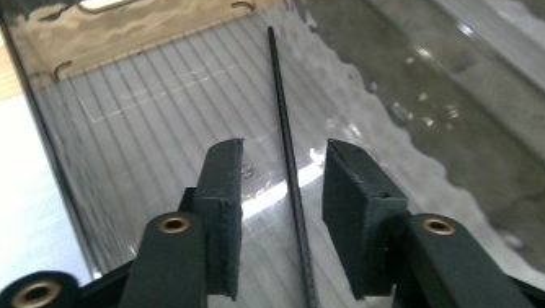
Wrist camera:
Between the black chopstick at (291, 171) and the surface at (17, 235), how far is it?

Approximately 151 mm

In the actual world, the surface at (309, 248) is how far from the surface at (460, 67)?

Approximately 119 mm

The surface at (44, 87) from the surface at (374, 82), distance?

Approximately 184 mm

Let me know whether the surface at (459, 51) is farther from the camera than 370 mm.

Nope

the depth at the black chopstick at (291, 171)?

Approximately 205 mm

Taking depth into account, what's the distance between the surface at (263, 251) and the surface at (459, 51)?

Approximately 139 mm

how far away is the surface at (44, 87) from the camera in this shot

Approximately 193 mm

Guess how far the surface at (263, 251) is from the lens.

Approximately 183 mm

